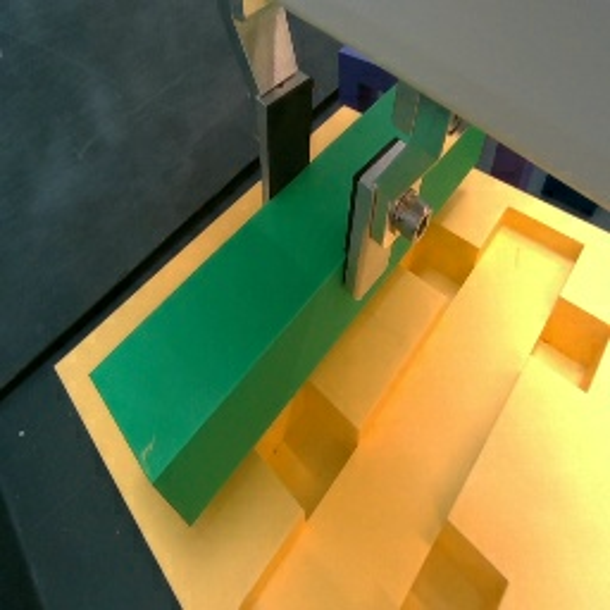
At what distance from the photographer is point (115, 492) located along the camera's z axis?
0.683 ft

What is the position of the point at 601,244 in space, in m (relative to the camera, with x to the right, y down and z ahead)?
(0.155, -0.024, 0.189)

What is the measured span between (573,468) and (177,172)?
294 millimetres

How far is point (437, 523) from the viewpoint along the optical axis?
14.3 centimetres

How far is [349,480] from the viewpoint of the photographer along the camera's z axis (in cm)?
15.5

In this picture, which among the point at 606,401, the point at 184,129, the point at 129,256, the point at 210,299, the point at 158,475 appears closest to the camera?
the point at 158,475

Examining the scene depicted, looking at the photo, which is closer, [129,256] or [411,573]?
[411,573]

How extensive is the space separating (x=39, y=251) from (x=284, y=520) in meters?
0.231

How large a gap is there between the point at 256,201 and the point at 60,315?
155 mm

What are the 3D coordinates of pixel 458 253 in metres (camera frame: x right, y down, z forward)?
(0.090, -0.023, 0.208)

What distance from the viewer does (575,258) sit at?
0.642 ft

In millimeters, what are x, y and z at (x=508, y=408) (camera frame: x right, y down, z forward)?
(87, 31, 152)

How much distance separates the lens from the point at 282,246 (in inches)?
5.31

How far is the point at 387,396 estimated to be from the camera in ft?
0.546

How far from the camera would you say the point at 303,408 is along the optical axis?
187 mm

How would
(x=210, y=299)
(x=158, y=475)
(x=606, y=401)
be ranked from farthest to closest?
(x=606, y=401), (x=210, y=299), (x=158, y=475)

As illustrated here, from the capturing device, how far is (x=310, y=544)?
5.67 inches

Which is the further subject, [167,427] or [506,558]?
[506,558]

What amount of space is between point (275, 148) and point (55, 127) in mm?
219

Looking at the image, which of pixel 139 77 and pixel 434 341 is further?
pixel 139 77

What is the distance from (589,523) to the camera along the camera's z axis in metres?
0.128

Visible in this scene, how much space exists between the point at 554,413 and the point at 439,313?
0.056m

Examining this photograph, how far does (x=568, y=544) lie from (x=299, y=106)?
0.485ft
